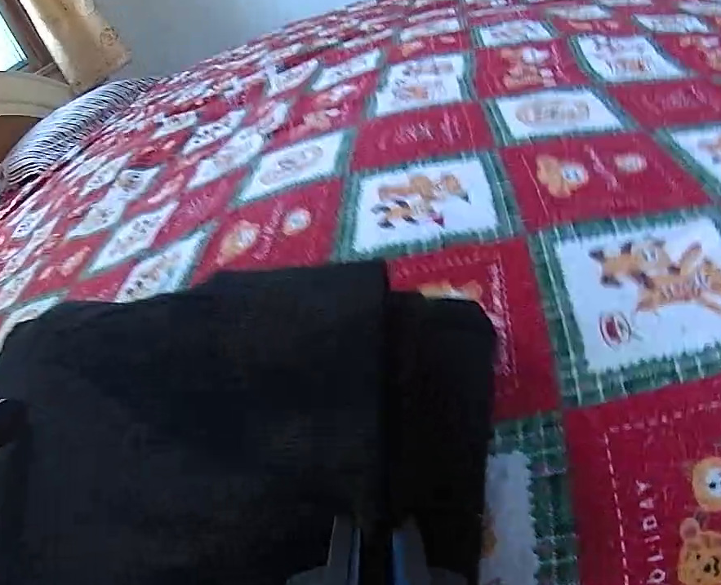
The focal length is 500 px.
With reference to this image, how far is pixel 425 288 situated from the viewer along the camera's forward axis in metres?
0.21

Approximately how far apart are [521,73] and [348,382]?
37.7cm

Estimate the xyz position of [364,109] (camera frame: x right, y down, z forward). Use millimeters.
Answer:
(3, -165, 430)

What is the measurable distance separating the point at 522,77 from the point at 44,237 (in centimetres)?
59.8

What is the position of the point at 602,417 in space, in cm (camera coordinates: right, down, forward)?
(7.4, 3.5, 13.7)

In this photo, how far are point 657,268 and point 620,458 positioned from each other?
0.09 metres

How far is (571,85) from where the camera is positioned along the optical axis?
1.168ft

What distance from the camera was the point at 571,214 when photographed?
22.0 centimetres

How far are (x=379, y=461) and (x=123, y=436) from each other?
0.309ft

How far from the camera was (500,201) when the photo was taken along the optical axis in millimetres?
247

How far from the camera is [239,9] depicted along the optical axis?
82.76 inches

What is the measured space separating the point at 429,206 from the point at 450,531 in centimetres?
18.2

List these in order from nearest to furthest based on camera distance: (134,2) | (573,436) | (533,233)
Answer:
(573,436), (533,233), (134,2)

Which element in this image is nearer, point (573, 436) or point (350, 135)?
point (573, 436)

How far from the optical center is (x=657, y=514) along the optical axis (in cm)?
10.5

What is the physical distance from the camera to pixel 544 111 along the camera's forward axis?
322mm

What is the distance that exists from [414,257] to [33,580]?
218 mm

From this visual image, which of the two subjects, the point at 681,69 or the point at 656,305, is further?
the point at 681,69

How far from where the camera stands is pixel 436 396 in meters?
0.14

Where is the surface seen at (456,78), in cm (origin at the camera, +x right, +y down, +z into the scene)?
(8.4, -20.0, 42.7)

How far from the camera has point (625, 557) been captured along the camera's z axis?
101 millimetres

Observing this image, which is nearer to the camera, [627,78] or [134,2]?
[627,78]

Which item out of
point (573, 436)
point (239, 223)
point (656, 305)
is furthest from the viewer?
point (239, 223)
